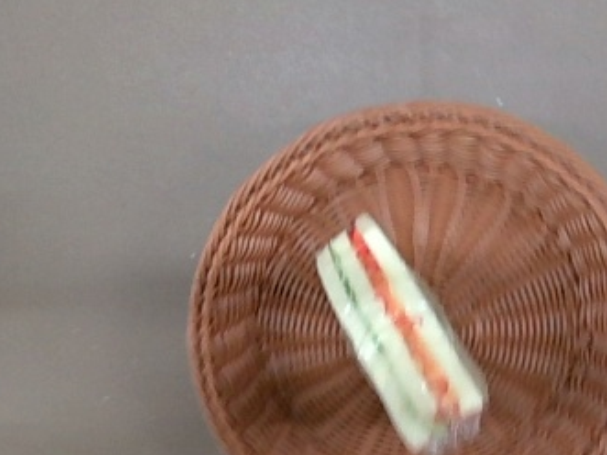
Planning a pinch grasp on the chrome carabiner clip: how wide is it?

I can't spot any chrome carabiner clip.

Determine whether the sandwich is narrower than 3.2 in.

Yes

